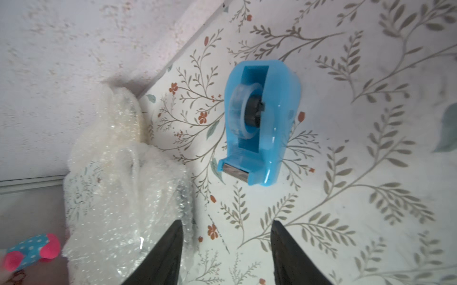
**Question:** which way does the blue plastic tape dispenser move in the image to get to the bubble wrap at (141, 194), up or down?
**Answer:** down

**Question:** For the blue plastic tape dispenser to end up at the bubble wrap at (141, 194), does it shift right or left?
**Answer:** left

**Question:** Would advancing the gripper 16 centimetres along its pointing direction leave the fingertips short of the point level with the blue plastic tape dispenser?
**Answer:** No

